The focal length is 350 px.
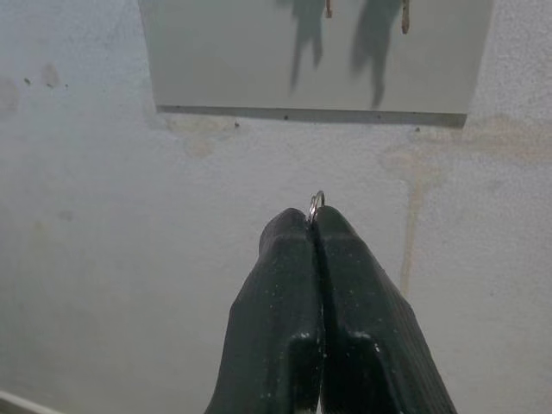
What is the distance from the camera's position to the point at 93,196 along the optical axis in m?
0.43

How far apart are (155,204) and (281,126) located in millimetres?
184

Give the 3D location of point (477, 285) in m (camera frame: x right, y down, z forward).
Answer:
(0.186, 0.076, 0.322)

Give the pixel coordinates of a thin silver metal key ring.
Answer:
(316, 203)

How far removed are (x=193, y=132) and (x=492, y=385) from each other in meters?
0.40

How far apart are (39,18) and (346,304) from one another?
0.44 metres

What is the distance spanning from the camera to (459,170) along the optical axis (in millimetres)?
287

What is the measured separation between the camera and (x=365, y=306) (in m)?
0.06

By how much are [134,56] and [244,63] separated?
0.12 metres

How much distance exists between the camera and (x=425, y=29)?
0.25 m

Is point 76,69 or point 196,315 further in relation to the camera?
point 196,315

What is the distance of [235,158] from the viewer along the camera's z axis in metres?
0.35

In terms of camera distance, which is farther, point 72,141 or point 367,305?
point 72,141

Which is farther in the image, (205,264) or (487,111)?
(205,264)

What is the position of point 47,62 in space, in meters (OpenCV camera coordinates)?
(-0.245, -0.150, 0.373)

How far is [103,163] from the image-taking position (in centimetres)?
40.6

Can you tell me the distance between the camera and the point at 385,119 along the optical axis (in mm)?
287

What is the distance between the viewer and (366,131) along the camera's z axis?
0.972 feet
